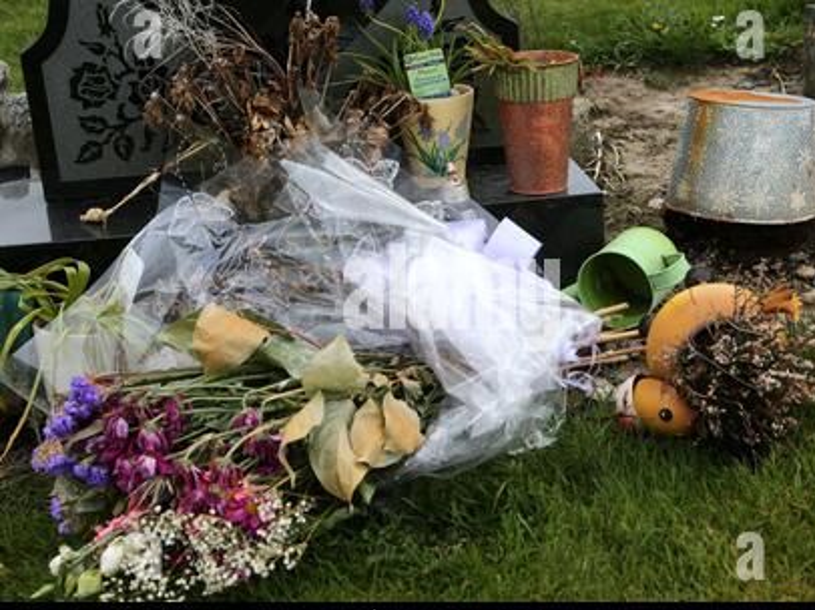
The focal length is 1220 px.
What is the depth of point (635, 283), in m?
3.500
